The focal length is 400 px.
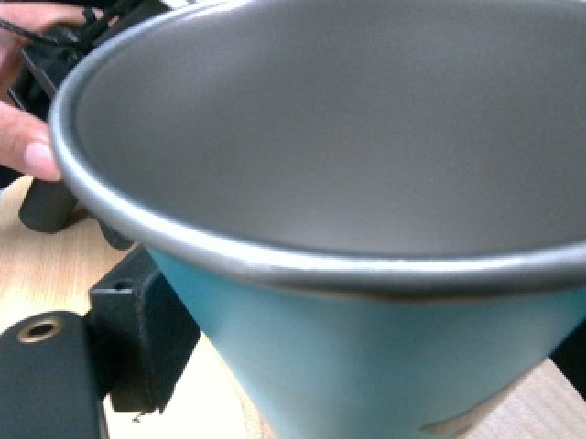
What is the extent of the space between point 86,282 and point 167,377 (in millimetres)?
158

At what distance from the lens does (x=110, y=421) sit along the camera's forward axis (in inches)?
6.02

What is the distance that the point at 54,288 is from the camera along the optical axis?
21.3 centimetres

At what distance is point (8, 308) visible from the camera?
0.207 metres

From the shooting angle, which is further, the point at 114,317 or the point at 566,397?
the point at 566,397

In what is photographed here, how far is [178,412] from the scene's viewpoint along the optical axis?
0.505 ft

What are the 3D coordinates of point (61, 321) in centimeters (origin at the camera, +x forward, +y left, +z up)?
(6.7, 3.7, -1.6)

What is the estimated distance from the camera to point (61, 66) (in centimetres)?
16.5

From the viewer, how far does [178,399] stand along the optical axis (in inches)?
6.20

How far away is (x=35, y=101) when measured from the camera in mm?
173

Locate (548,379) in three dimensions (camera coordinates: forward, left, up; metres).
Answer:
(0.141, -0.095, -0.060)

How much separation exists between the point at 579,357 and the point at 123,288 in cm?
8.6

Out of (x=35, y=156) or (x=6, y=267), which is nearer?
(x=35, y=156)

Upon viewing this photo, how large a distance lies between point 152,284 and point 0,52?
0.513ft

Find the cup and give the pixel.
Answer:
[390,165]

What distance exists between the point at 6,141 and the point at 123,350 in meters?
0.128

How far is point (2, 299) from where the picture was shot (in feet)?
0.696
